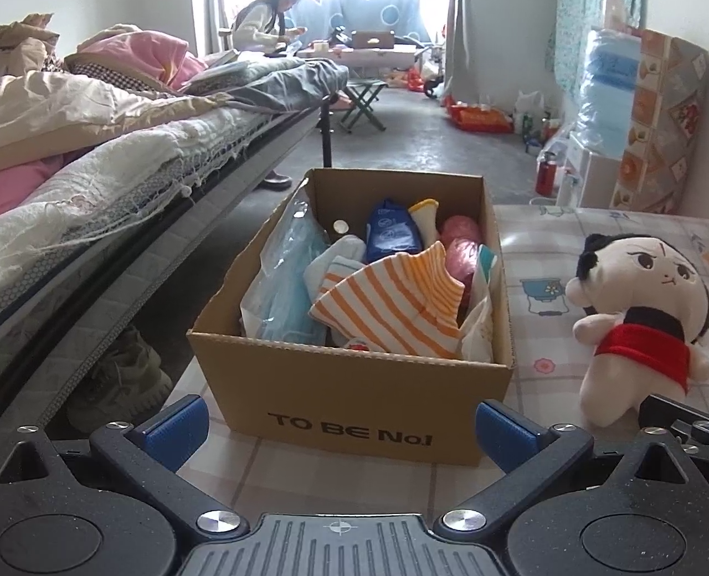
Q: How far are the surface at [115, 406] and the surface at [378, 453] from each other, in cm? Return JSON.
A: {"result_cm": 68.9}
Q: Which is closer to the camera if you compare the surface at [72, 225] and the surface at [656, 293]? Return JSON.
A: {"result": "surface at [656, 293]"}
Q: Let me check the distance from the surface at [455, 169] to the surface at [582, 409]. Report lengths in cm. Return JSON.
A: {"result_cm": 169.3}
Q: Calculate the distance from the surface at [541, 110] to the surface at [72, 225]. Report lengths in cm. Return JSON.
A: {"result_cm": 249.2}
Q: Tell which is farther away: the surface at [115, 406] or the surface at [582, 409]. Return JSON.
A: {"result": "surface at [115, 406]"}
